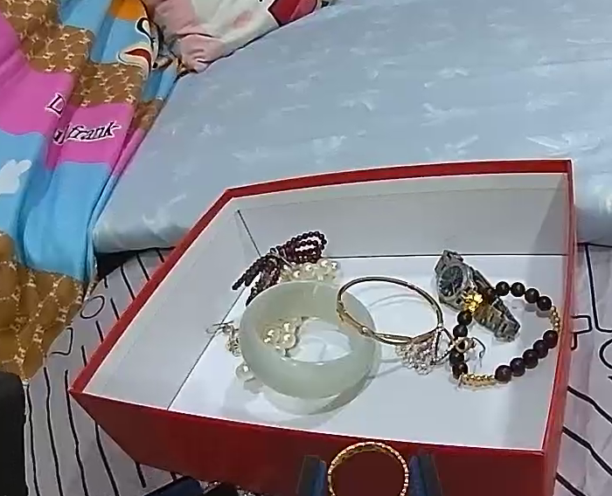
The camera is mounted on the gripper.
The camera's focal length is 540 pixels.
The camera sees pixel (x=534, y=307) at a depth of 26.8 cm.
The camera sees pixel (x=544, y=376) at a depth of 23.4 cm.
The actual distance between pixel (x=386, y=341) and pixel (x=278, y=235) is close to 14.3 cm.
